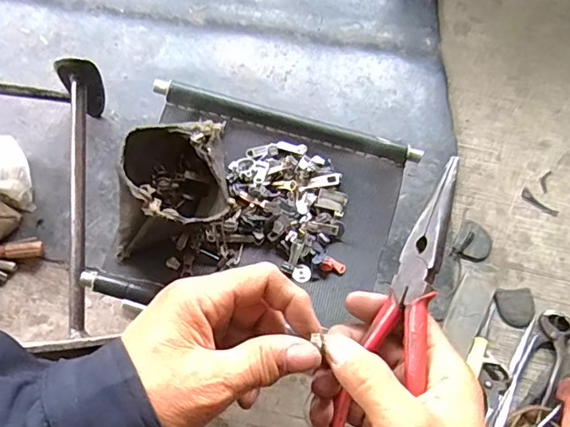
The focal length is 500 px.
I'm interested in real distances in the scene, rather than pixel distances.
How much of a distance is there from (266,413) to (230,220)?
0.998ft

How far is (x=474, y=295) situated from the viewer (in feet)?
2.35

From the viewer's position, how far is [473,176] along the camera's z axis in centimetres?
78.3

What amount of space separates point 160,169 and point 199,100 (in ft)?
0.29

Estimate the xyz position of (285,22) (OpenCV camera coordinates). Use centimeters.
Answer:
(0.1, -31.3, 82.6)

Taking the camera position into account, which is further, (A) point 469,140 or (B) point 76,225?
(A) point 469,140

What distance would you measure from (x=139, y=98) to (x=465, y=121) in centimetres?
50.5

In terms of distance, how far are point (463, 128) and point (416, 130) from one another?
76 millimetres

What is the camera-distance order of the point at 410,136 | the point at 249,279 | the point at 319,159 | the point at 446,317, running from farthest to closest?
1. the point at 410,136
2. the point at 446,317
3. the point at 319,159
4. the point at 249,279

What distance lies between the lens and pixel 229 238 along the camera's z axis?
49.6 cm

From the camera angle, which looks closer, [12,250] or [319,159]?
[319,159]

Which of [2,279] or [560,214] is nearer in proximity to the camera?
[2,279]

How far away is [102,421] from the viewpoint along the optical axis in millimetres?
227

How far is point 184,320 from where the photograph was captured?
0.26m

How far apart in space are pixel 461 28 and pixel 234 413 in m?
0.70

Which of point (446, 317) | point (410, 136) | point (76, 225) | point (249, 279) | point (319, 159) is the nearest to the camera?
point (249, 279)

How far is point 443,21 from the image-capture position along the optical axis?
2.795 feet

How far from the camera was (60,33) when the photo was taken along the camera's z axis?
0.77m

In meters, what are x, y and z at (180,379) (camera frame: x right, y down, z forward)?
(-0.051, 0.080, 0.240)

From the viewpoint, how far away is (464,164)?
0.79 meters

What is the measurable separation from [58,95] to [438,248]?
0.57 meters

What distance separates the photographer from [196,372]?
24.2cm

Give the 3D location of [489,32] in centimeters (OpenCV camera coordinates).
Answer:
(33.4, -29.8, 85.2)
